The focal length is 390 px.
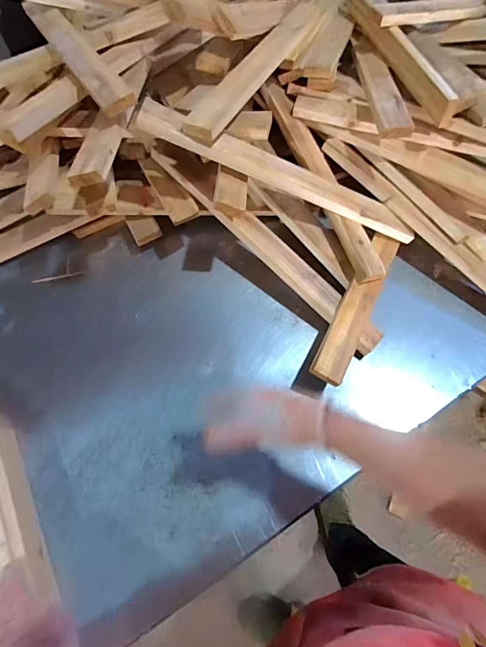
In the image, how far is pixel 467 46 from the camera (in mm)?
829

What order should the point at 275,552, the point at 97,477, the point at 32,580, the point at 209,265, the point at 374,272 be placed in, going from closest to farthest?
the point at 32,580 < the point at 97,477 < the point at 374,272 < the point at 209,265 < the point at 275,552

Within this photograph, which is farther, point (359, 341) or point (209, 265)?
point (209, 265)

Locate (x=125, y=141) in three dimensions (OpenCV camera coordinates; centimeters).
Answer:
(-22.9, -35.4, 75.4)

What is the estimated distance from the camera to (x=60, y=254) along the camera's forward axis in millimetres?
766

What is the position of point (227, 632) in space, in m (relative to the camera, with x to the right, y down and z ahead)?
(-0.046, 0.896, 1.122)

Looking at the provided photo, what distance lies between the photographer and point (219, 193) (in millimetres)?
605

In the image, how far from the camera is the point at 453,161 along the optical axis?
28.12 inches

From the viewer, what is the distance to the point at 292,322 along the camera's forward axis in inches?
27.64

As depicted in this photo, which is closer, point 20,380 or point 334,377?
point 334,377

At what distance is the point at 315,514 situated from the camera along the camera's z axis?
1238 mm

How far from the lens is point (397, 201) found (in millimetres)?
717

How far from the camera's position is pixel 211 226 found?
772 mm

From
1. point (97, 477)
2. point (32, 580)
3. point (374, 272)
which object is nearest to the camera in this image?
point (32, 580)

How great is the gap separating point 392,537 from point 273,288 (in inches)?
41.52

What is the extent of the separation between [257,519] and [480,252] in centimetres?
62.1

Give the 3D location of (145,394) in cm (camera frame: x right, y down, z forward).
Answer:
(-16.6, 12.1, 65.8)

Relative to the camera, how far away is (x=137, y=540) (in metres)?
0.561

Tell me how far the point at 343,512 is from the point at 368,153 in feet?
3.413

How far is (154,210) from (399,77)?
55.0cm

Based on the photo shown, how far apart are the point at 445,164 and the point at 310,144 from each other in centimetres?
24.9

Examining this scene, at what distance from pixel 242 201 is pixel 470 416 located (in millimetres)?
1248

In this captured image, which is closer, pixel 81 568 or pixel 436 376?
pixel 81 568
